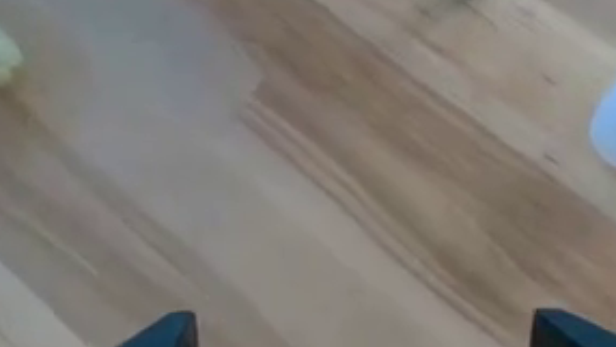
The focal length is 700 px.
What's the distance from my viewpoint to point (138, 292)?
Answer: 26.8 centimeters
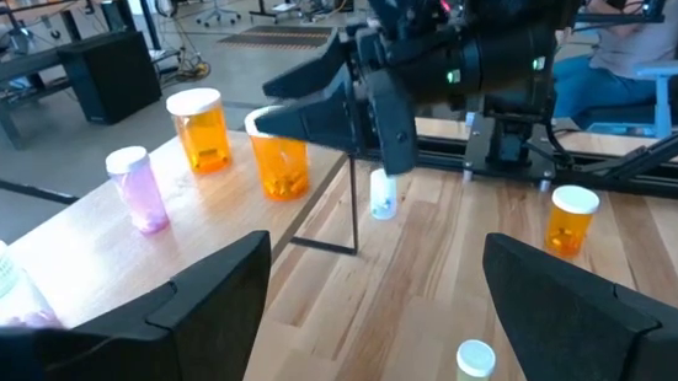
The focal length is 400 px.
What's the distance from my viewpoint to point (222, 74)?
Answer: 387.9 centimeters
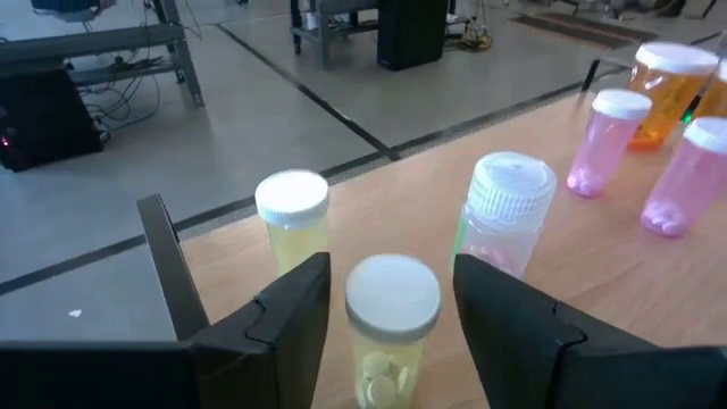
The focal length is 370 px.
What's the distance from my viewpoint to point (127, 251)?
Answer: 156.0 centimeters
